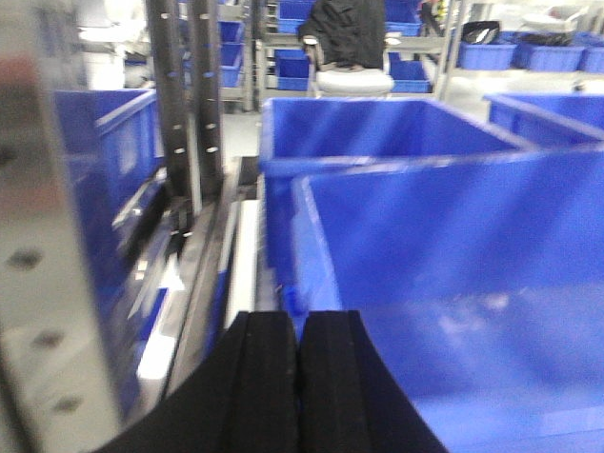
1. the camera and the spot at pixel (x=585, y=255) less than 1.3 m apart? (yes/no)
Yes.
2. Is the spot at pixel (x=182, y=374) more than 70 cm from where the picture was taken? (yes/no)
No.
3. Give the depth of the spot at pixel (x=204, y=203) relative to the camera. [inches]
About 34 in.
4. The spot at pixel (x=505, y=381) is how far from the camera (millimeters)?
About 466 mm.
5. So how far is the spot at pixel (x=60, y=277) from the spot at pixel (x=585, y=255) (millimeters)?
About 567 mm.
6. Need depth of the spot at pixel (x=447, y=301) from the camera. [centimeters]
About 56 cm.
